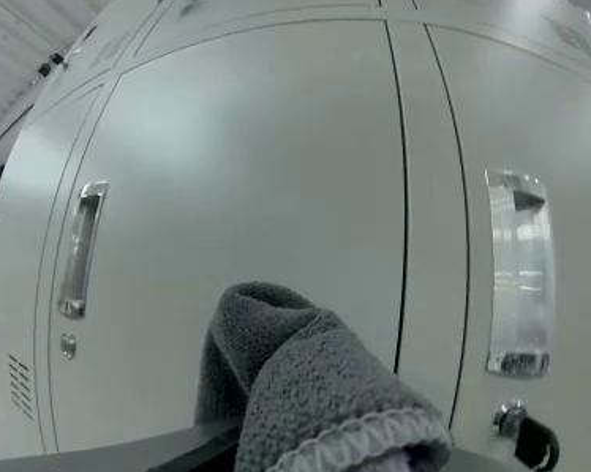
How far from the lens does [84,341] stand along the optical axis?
122 millimetres

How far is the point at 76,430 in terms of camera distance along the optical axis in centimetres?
10.2

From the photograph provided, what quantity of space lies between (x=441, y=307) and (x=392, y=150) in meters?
0.081

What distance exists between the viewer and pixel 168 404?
9.9 centimetres

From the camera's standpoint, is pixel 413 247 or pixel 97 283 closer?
pixel 413 247

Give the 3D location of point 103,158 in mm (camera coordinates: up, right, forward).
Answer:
(74, -158, 171)

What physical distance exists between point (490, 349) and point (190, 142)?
20.4cm

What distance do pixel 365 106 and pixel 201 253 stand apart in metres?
0.124

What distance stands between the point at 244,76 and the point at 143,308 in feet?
0.559

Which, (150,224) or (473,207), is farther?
(150,224)

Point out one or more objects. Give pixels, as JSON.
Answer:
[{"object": "bunched grey cloth", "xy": [307, 392]}]

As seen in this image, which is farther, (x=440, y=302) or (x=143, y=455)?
(x=440, y=302)

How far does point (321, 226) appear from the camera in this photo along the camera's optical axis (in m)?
0.116

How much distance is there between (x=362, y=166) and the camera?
0.402 ft

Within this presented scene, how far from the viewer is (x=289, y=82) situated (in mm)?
152

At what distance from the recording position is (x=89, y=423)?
0.334ft

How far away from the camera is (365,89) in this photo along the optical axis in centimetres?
14.0

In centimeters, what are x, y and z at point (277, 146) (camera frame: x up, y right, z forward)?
(5.1, -1.0, 13.6)
